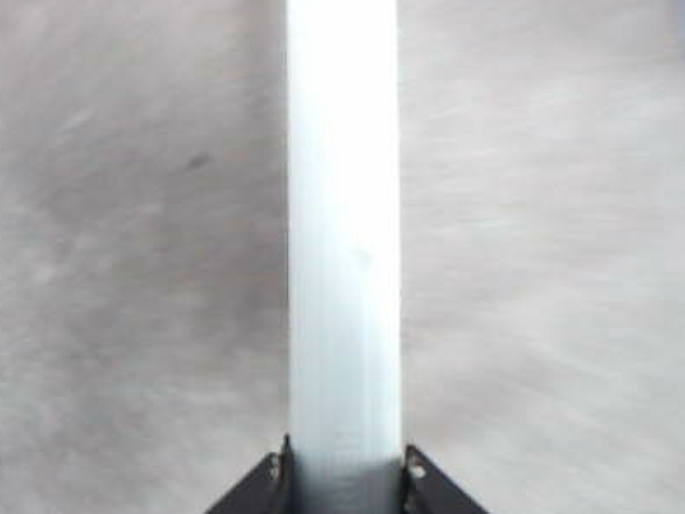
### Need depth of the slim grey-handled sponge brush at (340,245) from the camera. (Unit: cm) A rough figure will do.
approximately 12 centimetres

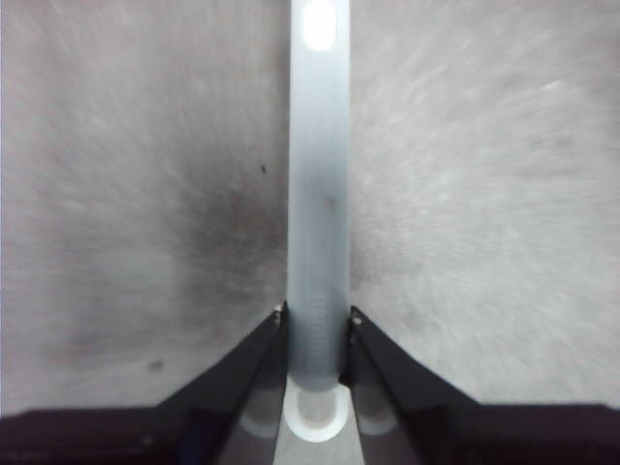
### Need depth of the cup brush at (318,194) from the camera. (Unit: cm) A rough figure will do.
approximately 12 centimetres

